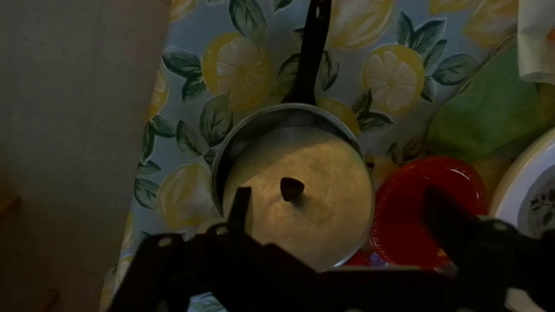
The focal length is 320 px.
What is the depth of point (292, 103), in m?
0.31
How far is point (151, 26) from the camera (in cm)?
99.6
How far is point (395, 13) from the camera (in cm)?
34.4
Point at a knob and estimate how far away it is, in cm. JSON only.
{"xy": [292, 189], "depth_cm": 28.1}
